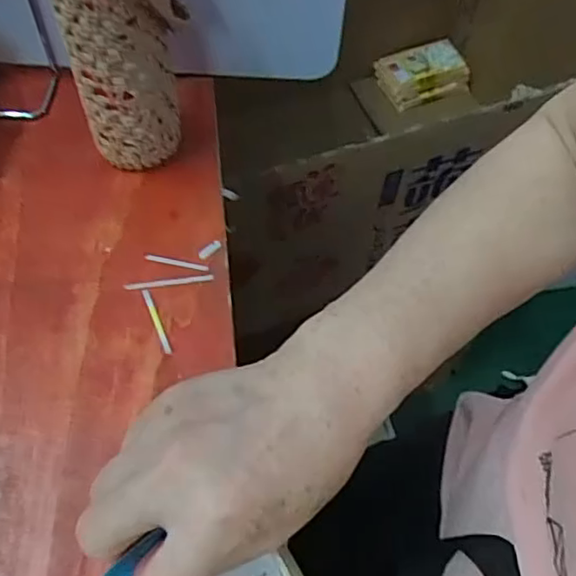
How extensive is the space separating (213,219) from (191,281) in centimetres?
4.5

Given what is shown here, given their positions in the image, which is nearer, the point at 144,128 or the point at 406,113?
the point at 144,128

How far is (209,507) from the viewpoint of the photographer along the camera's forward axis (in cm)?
22.8

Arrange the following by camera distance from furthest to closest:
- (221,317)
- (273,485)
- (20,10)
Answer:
1. (20,10)
2. (221,317)
3. (273,485)

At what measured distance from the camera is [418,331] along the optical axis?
282 mm

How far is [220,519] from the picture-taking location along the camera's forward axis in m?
0.227

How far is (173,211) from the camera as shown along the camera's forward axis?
38.8 centimetres

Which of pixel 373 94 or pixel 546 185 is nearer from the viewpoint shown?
pixel 546 185

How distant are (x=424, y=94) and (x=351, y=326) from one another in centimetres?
82.5

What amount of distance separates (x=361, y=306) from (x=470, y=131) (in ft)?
1.231

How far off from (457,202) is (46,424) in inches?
9.69

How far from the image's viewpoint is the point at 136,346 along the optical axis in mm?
336

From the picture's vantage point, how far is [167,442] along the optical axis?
246mm

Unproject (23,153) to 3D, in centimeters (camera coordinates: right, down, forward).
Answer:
(-17.7, -9.0, 40.8)

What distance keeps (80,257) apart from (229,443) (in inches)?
6.96

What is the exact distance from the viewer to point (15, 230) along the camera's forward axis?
37.4 centimetres

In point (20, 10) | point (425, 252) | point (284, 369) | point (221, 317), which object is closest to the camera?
point (284, 369)

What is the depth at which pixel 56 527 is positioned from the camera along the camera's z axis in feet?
0.938

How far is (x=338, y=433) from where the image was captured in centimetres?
25.8

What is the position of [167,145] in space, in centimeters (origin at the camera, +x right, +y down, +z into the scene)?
(-7.9, -9.3, 39.6)

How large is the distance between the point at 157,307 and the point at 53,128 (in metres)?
0.167

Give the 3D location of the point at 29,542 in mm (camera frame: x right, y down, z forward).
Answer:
(-120, 118, 282)

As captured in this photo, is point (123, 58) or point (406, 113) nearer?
point (123, 58)
